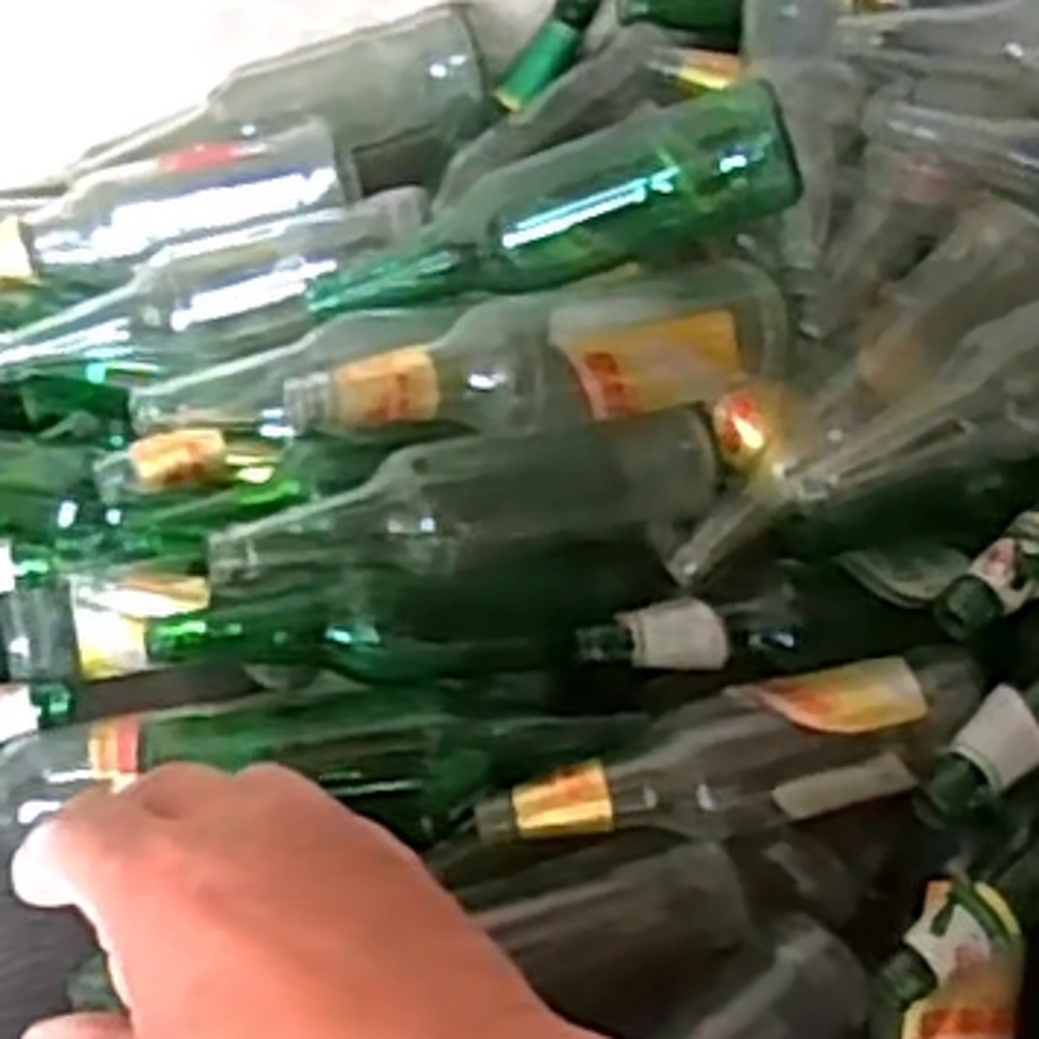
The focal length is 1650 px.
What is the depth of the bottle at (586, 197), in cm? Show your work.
Opposite edges: (309, 299), (795, 147)
Real span ≈ 27.3 cm
Span in the image = sqrt((795 - 309)^2 + (299 - 147)^2) = 509 px
Distance = focal length * real span / span in the image = 1650 * 27.3 / 509 = 88.5 cm
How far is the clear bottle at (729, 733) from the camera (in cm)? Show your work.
Opposite edges: (476, 810), (976, 707)
Real span ≈ 26.2 cm
Span in the image = sqrt((976 - 476)^2 + (810 - 707)^2) = 510 px
Distance = focal length * real span / span in the image = 1650 * 26.2 / 510 = 84.8 cm
